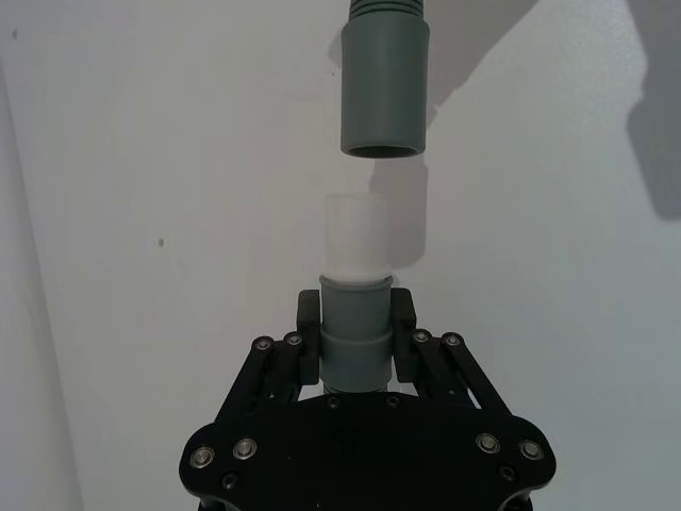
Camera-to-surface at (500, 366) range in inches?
8.5
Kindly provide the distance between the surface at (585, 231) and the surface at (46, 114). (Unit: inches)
16.3
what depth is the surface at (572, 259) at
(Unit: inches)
8.3
